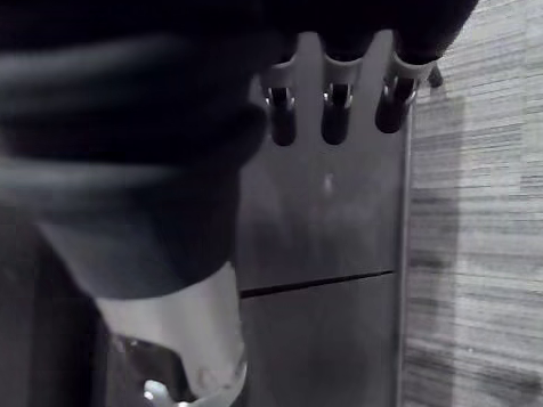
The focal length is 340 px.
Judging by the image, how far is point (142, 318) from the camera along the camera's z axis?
0.07 m

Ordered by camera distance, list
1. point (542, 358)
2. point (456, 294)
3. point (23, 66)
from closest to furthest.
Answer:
point (23, 66) → point (542, 358) → point (456, 294)

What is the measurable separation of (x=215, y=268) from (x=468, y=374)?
0.65 m

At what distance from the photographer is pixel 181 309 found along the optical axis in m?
0.07

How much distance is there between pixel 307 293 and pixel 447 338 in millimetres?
445

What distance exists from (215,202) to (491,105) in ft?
2.19

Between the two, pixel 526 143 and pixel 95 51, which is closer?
pixel 95 51

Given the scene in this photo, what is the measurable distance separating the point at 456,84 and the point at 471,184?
190mm

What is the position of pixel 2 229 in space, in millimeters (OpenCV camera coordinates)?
(-90, 9, 123)

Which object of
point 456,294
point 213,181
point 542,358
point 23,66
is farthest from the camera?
point 456,294

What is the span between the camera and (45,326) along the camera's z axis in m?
0.13

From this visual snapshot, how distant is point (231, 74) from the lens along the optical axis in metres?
0.05

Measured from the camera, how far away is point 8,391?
120mm

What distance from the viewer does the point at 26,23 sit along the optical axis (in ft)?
0.13

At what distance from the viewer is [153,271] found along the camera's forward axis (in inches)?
2.70

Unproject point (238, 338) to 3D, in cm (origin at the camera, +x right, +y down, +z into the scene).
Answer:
(-0.8, 3.4, 8.5)

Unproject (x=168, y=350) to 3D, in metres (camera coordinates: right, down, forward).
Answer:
(-0.023, 0.033, 0.077)

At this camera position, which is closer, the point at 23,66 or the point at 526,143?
the point at 23,66

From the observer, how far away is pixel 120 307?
2.83 inches

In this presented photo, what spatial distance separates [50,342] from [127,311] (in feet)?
0.27

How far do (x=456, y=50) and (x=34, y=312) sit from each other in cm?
74.0

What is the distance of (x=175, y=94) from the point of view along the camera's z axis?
53 millimetres

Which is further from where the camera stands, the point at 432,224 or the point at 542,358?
the point at 432,224
